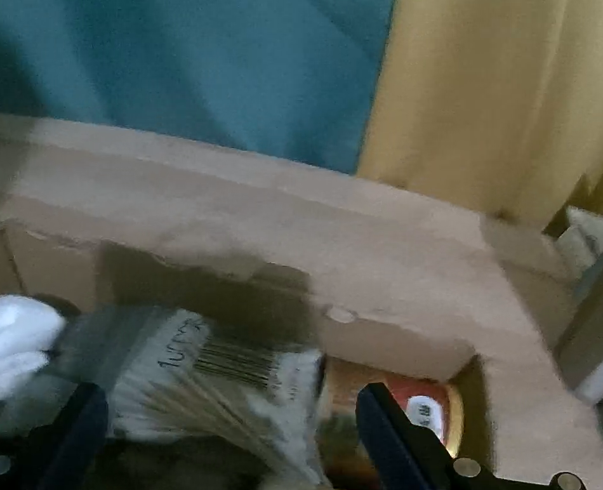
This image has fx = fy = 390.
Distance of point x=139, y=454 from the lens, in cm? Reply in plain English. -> Looking through the camera, point x=139, y=454 is about 12.6 cm away.
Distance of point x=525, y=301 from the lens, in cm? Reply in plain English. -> Looking through the camera, point x=525, y=301 is about 30.5 cm away.
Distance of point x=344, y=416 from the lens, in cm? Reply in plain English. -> Looking through the camera, point x=344, y=416 is about 13.9 cm away.
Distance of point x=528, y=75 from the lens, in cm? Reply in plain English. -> Looking through the camera, point x=528, y=75 is about 28.3 cm away.
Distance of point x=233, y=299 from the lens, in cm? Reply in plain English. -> Looking through the camera, point x=233, y=299 is about 16.9 cm away.
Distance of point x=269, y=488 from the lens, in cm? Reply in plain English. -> Looking through the camera, point x=269, y=488 is about 12.3 cm away.
